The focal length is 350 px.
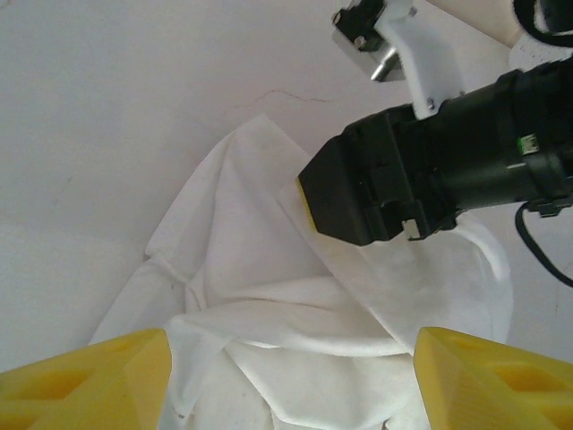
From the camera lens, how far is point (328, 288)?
9.41 inches

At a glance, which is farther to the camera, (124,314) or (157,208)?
(157,208)

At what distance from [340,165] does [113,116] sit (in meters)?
0.192

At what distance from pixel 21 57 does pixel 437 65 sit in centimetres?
28.5

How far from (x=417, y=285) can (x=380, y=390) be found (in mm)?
69

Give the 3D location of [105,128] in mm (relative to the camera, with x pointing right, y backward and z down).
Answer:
(-137, -263, -65)

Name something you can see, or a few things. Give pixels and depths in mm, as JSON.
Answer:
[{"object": "shirt", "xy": [269, 313], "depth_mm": 210}]

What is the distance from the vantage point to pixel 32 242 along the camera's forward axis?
21.9 centimetres

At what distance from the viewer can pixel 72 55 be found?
272mm

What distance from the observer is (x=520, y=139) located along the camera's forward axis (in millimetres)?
136

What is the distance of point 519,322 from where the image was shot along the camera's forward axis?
1.263 feet

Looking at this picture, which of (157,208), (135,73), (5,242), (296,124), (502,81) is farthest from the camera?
(296,124)

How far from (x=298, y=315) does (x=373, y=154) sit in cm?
11.0

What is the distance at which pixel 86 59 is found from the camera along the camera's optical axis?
27.7 cm

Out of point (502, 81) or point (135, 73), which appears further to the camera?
point (135, 73)

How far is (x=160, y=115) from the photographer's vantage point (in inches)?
11.31

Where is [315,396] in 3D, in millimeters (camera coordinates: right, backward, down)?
(18, -225, 117)

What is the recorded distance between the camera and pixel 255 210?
275mm
